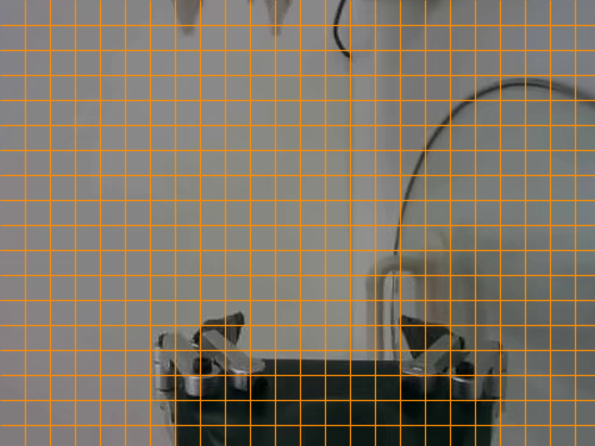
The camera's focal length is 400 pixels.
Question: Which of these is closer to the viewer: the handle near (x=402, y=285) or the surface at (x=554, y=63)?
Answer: surface at (x=554, y=63)

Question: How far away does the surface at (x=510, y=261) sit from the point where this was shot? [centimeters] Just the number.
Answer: 21.1

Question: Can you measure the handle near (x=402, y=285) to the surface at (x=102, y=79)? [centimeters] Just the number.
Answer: 48.8

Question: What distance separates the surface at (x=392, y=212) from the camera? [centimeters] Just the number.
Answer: 39.5

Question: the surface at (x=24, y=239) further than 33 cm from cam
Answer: Yes

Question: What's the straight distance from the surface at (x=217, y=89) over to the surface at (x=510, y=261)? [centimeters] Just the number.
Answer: 46.5

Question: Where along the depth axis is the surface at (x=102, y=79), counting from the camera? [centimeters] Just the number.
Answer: 55.5

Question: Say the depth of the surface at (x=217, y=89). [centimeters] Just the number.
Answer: 56.0

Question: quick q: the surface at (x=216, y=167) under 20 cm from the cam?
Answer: No

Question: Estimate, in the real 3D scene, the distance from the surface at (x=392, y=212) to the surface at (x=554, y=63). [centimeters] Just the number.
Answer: 22.4

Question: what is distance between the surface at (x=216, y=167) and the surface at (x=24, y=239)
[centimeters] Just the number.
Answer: 26.9

